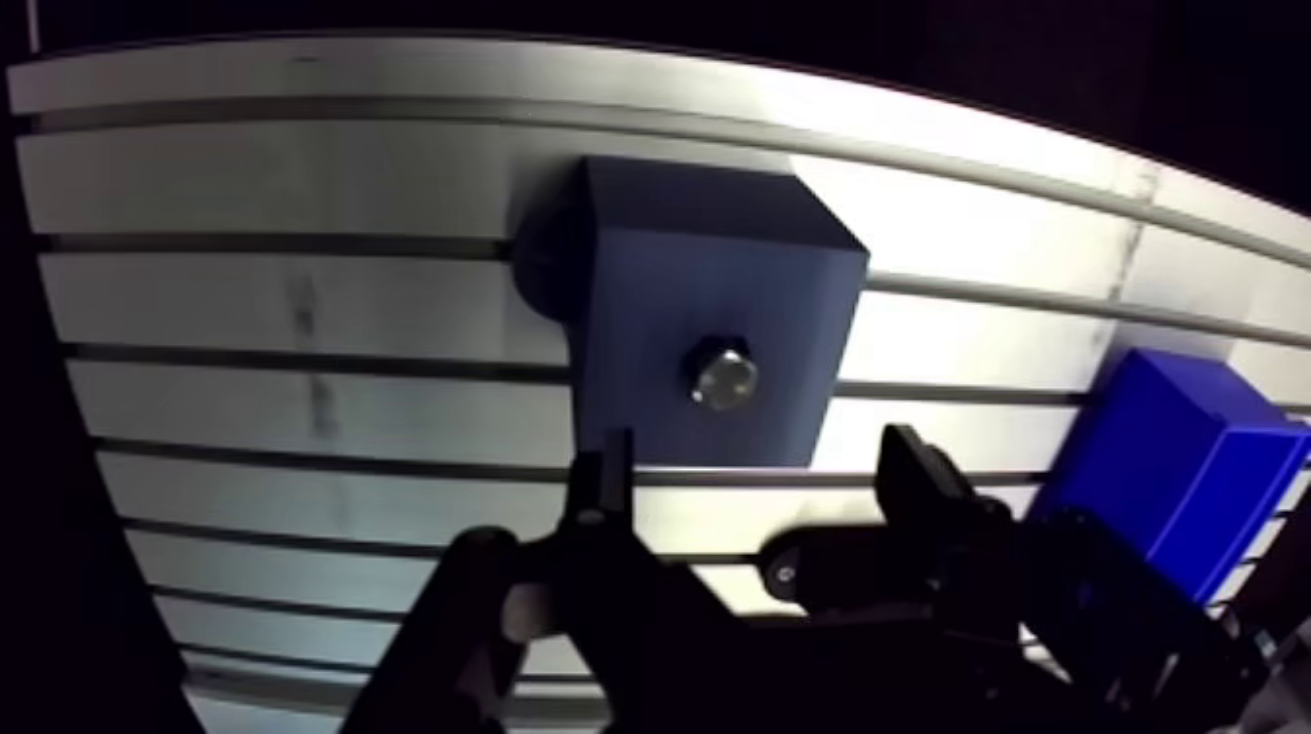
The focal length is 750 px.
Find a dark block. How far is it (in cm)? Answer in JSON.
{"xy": [703, 250], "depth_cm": 19.0}
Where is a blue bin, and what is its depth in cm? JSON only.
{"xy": [1181, 459], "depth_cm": 26.7}
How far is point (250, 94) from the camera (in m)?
0.217
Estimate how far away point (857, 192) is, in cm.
25.8
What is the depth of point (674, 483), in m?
0.325
